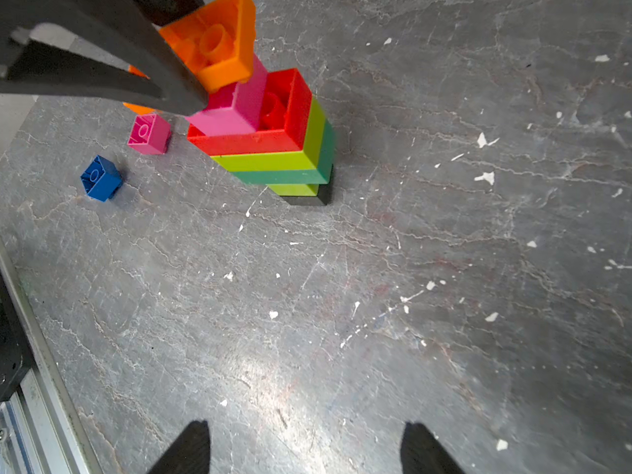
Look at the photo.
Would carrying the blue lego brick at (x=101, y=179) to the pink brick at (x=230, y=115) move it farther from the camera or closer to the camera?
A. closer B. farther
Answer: A. closer
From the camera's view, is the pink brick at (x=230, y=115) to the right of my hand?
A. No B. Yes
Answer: A. No
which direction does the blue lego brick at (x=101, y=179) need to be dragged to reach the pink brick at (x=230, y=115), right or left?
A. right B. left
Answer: A. right
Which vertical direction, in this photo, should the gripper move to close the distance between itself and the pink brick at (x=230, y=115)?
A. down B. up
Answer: B. up
